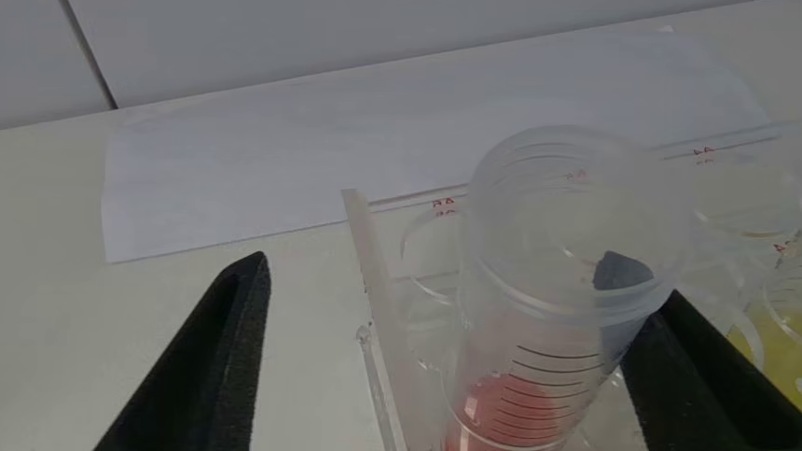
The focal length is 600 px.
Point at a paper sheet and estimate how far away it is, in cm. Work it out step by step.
Position in the image: (231, 164)
Edges: (103, 189), (731, 72)
Size in pixels = sqrt((731 - 103)^2 + (189 - 72)^2) = 639 px
Physical size ≈ 30.8 cm
Depth = focal length * physical size / size in pixels = 600 * 30.8 / 639 = 28.9 cm
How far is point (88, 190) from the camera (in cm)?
27.5
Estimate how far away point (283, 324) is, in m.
0.225
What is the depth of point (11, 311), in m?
0.235
